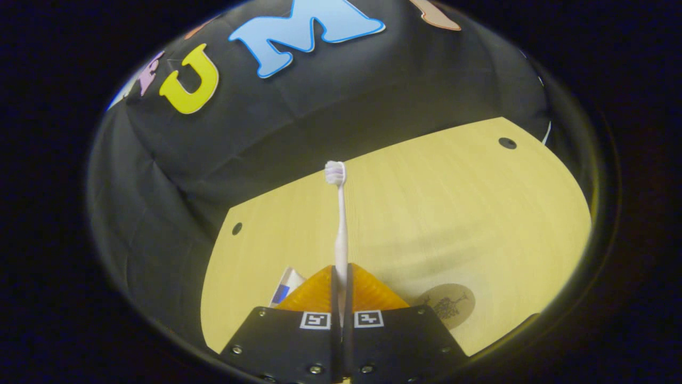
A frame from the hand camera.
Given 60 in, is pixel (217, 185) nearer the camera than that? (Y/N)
Y.
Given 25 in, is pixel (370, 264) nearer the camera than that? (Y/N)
Y.
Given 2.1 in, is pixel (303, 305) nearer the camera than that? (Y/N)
N.
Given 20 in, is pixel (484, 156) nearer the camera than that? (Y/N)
Y.
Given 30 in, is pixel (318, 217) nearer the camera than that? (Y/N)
Y.
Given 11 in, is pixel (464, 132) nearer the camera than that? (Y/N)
N.
